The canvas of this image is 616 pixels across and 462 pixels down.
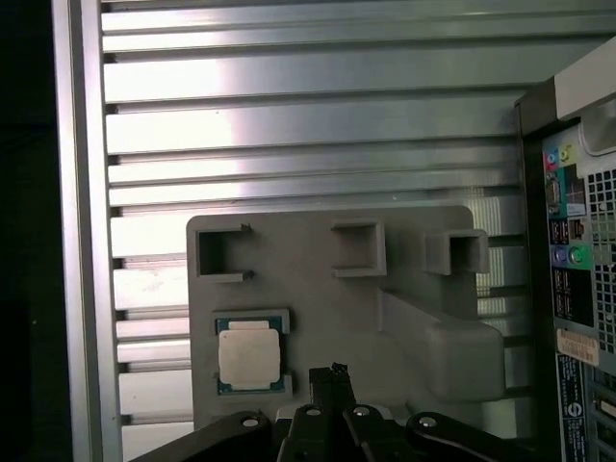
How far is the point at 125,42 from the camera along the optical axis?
295 mm

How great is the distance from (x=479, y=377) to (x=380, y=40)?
25.8cm

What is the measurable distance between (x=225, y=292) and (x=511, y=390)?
0.769 feet

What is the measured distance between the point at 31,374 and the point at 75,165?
3.758 ft

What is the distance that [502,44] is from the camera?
30.1cm

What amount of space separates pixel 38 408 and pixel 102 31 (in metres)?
1.236

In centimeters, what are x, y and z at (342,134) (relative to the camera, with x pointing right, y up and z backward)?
(2.8, 7.8, -29.7)

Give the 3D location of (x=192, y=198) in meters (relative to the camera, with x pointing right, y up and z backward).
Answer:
(-0.087, 0.028, -0.294)

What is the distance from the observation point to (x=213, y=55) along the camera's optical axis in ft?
0.973

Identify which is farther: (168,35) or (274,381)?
(168,35)

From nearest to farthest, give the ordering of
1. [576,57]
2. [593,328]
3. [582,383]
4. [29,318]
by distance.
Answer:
1. [593,328]
2. [582,383]
3. [576,57]
4. [29,318]

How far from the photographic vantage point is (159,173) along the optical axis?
0.294 metres

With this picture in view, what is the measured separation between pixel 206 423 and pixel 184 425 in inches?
0.84

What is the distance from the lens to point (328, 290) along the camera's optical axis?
11.35 inches

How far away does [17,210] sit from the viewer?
1.134 metres

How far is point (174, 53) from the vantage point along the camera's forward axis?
29.6cm

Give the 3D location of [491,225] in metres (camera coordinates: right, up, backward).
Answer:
(0.145, 0.007, -0.298)

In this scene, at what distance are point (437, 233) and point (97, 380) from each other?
0.905 feet

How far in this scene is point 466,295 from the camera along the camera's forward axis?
0.291 m

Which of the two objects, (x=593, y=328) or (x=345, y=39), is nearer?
(x=593, y=328)

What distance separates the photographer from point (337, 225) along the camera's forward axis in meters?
0.261

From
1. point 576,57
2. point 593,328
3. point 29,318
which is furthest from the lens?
point 29,318

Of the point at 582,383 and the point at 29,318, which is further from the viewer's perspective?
the point at 29,318
